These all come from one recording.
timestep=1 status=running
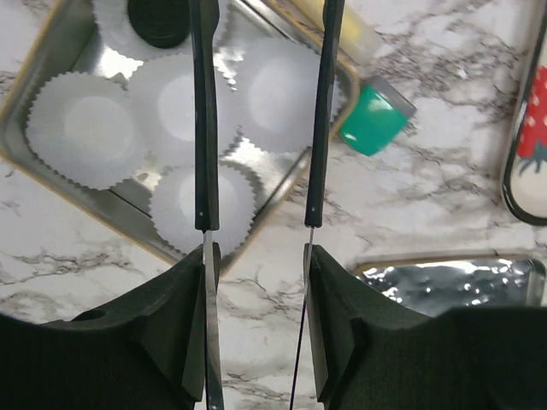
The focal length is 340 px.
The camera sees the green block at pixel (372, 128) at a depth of 26cm.
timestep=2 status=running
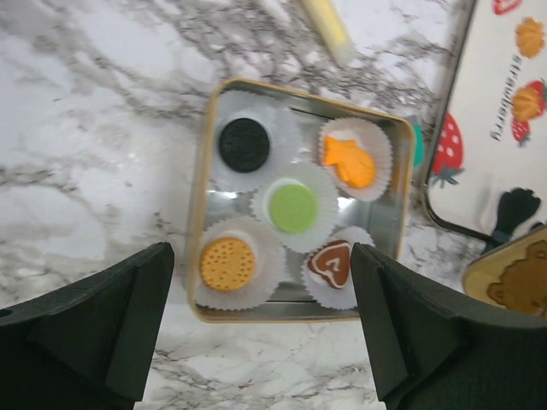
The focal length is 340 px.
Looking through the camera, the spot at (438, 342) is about 7cm away.
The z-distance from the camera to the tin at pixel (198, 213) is 25cm.
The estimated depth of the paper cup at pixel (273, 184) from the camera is 31cm.
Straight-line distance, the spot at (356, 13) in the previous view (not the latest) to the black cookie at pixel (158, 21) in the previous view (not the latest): 15cm.
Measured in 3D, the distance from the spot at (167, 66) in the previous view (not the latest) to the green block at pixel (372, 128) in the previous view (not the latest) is 16cm.
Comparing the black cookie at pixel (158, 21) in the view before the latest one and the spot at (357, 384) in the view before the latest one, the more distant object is the black cookie at pixel (158, 21) in the view before the latest one.
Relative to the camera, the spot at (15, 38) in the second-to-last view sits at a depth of 25cm.
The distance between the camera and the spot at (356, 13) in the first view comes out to 25cm.
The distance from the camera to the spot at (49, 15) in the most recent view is 25cm.
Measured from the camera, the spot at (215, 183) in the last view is 29cm away.
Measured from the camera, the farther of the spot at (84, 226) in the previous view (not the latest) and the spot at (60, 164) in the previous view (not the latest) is the spot at (84, 226) in the previous view (not the latest).
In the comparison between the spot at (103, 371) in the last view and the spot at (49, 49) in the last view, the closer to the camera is the spot at (103, 371) in the last view.
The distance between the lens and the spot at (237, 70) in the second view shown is 30cm.
